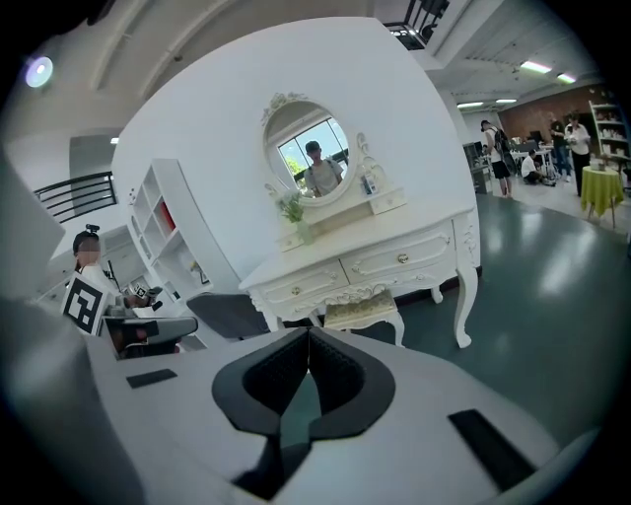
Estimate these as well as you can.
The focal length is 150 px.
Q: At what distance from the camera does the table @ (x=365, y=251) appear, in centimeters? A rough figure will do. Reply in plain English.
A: That's 47 cm.
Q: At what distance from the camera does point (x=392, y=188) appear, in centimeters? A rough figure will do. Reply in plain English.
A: That's 62 cm.
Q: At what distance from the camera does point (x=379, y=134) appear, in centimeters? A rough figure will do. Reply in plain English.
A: That's 62 cm.
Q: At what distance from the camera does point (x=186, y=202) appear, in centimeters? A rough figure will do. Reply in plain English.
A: That's 96 cm.
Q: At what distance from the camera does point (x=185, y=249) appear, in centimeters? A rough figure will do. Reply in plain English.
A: That's 125 cm.
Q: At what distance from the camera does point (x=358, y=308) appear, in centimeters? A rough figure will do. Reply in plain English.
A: That's 67 cm.
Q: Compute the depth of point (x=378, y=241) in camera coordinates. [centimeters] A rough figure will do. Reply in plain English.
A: Its depth is about 44 cm.
